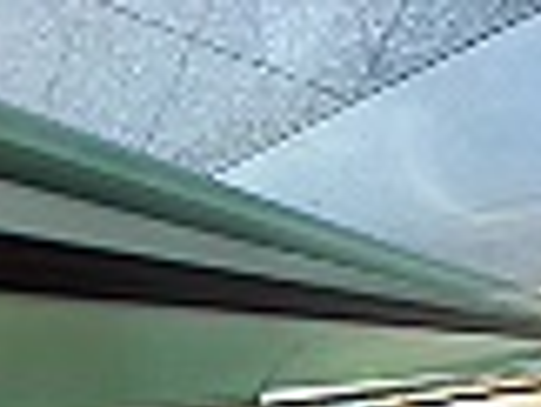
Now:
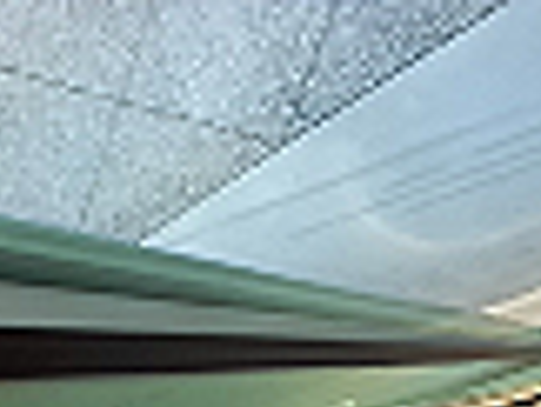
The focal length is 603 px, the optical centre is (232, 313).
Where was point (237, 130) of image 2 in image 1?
[309, 81]
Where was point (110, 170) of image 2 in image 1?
[175, 109]
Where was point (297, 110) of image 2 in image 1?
[372, 67]
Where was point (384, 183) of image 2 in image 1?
[452, 151]
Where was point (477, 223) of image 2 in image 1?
out of view
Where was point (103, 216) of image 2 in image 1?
[167, 155]
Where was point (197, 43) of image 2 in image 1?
out of view
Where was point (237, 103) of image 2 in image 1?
[311, 53]
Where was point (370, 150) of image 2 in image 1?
[443, 116]
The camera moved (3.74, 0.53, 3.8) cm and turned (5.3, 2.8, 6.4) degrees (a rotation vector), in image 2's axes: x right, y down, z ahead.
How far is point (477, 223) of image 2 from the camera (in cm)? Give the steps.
Match in image 1: out of view, so can't triangulate
Depth by eye: about 93.7 cm
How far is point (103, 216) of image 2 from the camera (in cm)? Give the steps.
Match in image 1: (167, 155)
Lens distortion: small
With the camera's turn undone = (167, 155) rotated by (-5.3, -2.8, -6.4) degrees = (125, 222)
Disparity in x = 125 - 103 = 22 px
Pixels from centre = 125 - 232 = -107 px
Depth = (focal length * move right - pixels from centre * move ahead) / disparity = (603 * 3.74 - (-107) * 3.8) / 22 = (2255.22 - (-406.6)) / 22 = 2661.82 / 22 = 121.0 cm
